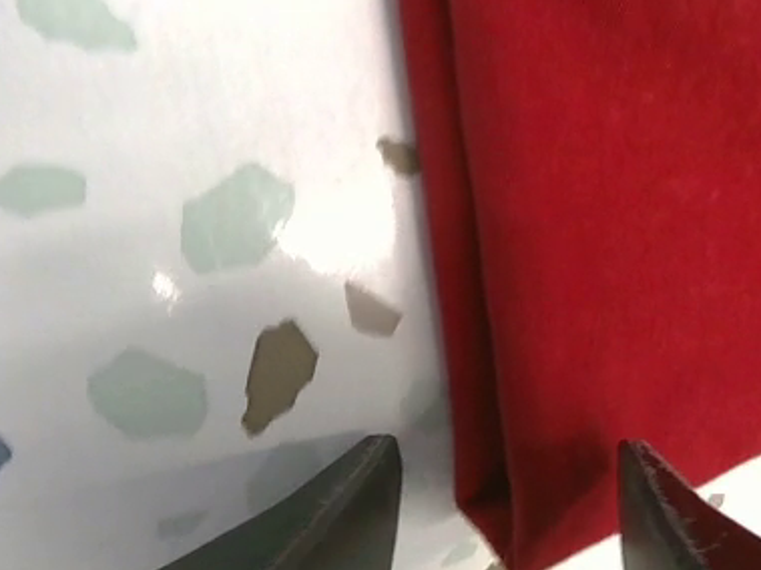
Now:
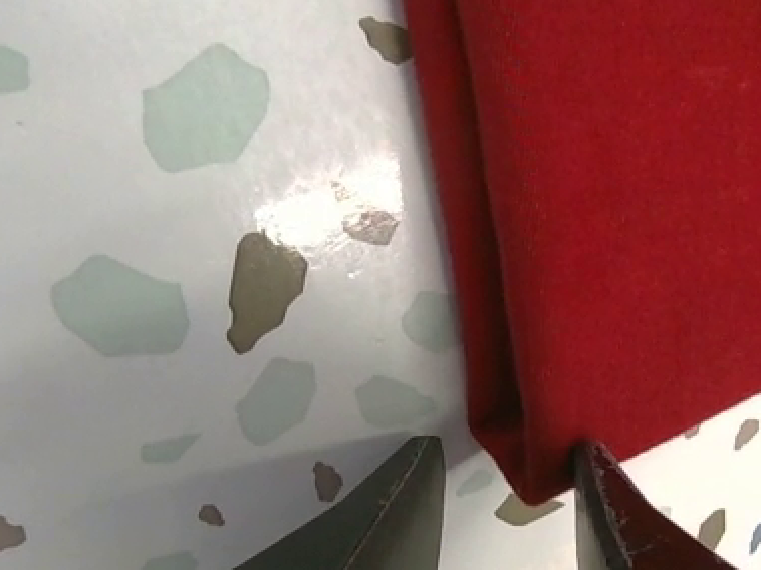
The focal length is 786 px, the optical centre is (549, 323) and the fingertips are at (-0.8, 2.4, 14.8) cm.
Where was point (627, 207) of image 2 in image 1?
[607, 305]
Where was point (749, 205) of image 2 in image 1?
[717, 301]
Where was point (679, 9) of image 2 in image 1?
[657, 130]
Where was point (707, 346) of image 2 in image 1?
[678, 427]
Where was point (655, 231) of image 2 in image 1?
[632, 325]
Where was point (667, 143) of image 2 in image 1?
[644, 247]
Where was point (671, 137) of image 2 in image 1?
[648, 241]
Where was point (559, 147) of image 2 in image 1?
[548, 253]
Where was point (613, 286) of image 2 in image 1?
[594, 373]
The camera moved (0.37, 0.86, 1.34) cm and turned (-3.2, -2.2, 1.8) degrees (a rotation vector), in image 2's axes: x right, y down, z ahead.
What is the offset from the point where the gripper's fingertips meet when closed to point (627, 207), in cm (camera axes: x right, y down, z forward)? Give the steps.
In image 1: (607, 305)
Lens distortion: small
With the camera's turn undone = (607, 305) rotated by (3.2, 2.2, -1.8) degrees = (636, 259)
Parallax in y = 259 − 207 = 52 px
Pixels from centre = 259 − 323 = -64 px
Depth = (focal length × move down − pixels from centre × move ahead) ÷ parallax = (786 × 0.86 − (-64) × 1.34) ÷ 52 = (675.96 − (-85.76)) ÷ 52 = 761.72 ÷ 52 = 14.6 cm
Right of the camera = (x − centre x) × depth ÷ focal length = (627 − 549) × 14.6 ÷ 786 = 1.4 cm
Down from the camera = (y − centre y) × depth ÷ focal length = (207 − 323) × 14.6 ÷ 786 = -2.2 cm
From the fingertips = (right, down, depth) − fingertips = (1.4, -2.2, 14.6) − (-0.8, 2.4, 14.8) = (2.2, -4.6, -0.2) cm
If I closed now, would that point be between the fingertips? no
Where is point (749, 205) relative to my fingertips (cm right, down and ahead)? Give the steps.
In image 1: (717, 301)
Lens distortion: small
With the camera's turn undone = (717, 301) rotated by (3.2, 2.2, -1.8) degrees = (748, 251)
Parallax in y = 251 − 205 = 46 px
Pixels from centre = 251 − 323 = -72 px
Depth = (focal length × move down − pixels from centre × move ahead) ÷ parallax = (786 × 0.86 − (-72) × 1.34) ÷ 46 = (675.96 − (-96.48)) ÷ 46 = 772.44 ÷ 46 = 16.8 cm
Right of the camera = (x − centre x) × depth ÷ focal length = (749 − 549) × 16.8 ÷ 786 = 4.3 cm
Down from the camera = (y − centre y) × depth ÷ focal length = (205 − 323) × 16.8 ÷ 786 = -2.5 cm
From the fingertips = (right, down, depth) − fingertips = (4.3, -2.5, 16.8) − (-0.8, 2.4, 14.8) = (5.1, -4.9, 2.0) cm
If I closed now, would that point be between the fingertips? no
